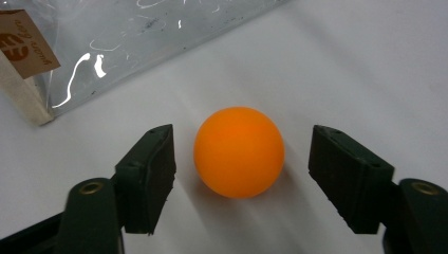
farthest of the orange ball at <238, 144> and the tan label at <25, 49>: the tan label
